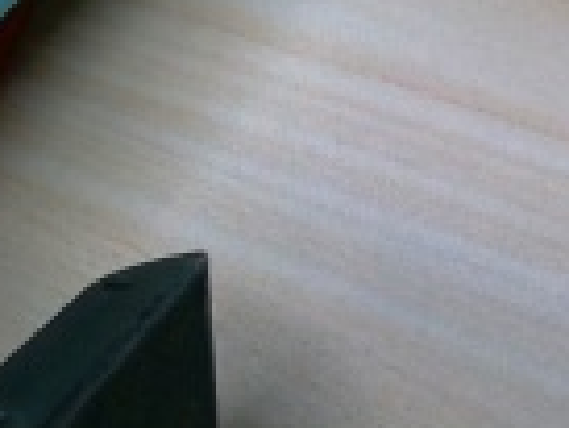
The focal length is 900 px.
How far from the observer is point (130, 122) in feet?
0.429

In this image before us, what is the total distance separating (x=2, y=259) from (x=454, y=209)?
58mm

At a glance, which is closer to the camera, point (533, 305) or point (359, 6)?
point (533, 305)

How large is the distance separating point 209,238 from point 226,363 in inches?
0.69

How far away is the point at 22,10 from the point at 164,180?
3.9 centimetres

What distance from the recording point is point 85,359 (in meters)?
0.072

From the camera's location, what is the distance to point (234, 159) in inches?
4.91

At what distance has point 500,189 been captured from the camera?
115mm

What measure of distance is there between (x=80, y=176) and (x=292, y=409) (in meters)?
0.045

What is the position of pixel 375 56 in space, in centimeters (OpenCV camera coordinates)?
(1.4, -2.3, 13.0)

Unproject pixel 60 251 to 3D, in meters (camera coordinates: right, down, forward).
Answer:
(-0.027, 0.005, 0.121)

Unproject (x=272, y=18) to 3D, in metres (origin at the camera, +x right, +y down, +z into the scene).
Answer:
(-0.001, -0.029, 0.137)

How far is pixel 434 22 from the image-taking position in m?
0.132

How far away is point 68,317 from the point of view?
79 mm

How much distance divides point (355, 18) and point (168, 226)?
0.042 metres

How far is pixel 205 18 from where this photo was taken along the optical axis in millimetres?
139

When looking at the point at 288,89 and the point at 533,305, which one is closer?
the point at 533,305

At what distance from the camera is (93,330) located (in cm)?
7.6

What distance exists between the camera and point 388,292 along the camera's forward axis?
0.110 m
